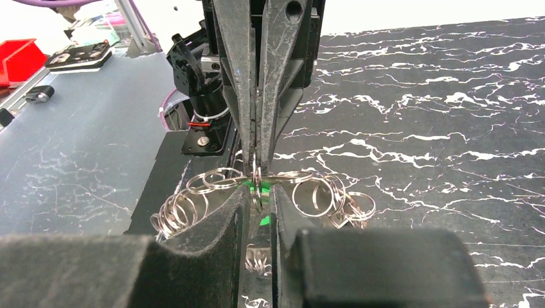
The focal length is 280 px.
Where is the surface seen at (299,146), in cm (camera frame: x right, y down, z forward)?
(4.0, -1.6, 42.5)

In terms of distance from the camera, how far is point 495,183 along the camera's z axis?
13.44 inches

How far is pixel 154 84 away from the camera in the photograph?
603mm

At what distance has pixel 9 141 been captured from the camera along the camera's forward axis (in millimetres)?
540

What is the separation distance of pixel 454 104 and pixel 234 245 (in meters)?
0.473

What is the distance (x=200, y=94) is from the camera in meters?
0.433

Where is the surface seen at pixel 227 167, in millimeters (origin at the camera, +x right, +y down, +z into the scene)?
(-68, 15, 416)

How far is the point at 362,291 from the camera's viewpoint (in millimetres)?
29

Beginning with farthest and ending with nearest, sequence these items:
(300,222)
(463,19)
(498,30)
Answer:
(463,19) > (498,30) > (300,222)

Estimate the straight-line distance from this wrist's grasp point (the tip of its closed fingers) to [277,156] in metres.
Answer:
0.270

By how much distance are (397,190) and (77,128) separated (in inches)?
22.62

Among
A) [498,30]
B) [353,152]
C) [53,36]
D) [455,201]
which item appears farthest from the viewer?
[53,36]

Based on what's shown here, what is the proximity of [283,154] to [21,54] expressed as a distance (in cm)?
95.5

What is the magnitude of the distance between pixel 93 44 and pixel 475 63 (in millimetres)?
887

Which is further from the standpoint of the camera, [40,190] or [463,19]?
[463,19]

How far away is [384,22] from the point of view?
638mm

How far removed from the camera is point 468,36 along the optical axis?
563 mm

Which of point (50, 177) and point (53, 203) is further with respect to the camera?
point (50, 177)

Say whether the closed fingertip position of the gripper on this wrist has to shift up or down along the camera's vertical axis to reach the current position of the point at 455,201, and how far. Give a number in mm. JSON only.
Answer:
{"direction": "down", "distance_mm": 37}

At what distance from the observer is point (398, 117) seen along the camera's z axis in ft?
1.439

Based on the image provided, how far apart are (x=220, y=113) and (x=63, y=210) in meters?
0.274

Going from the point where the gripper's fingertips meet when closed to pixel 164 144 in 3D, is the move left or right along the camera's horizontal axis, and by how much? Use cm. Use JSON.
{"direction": "left", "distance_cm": 17.4}

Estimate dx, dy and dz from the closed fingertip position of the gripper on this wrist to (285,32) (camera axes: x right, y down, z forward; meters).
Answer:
(0.014, -0.079, -0.012)

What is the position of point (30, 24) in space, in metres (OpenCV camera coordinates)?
(-0.847, -0.464, 0.964)

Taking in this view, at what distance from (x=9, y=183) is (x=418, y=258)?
62.7 centimetres

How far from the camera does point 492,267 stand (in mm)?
280

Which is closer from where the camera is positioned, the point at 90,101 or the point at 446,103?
the point at 446,103
